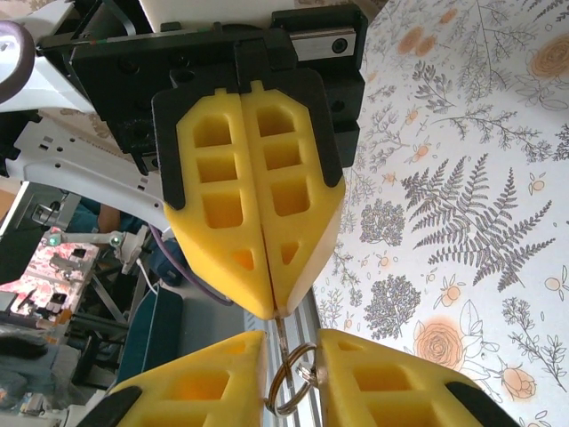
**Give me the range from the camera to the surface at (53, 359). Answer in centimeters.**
approx. 250.2 centimeters

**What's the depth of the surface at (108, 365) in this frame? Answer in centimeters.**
approx. 256.2 centimeters

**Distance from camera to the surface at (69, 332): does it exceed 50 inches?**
yes

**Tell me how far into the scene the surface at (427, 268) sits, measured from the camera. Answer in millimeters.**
approx. 300 millimeters

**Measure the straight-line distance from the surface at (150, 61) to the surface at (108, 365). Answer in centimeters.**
approx. 301.2 centimeters

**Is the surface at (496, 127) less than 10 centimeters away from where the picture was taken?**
no

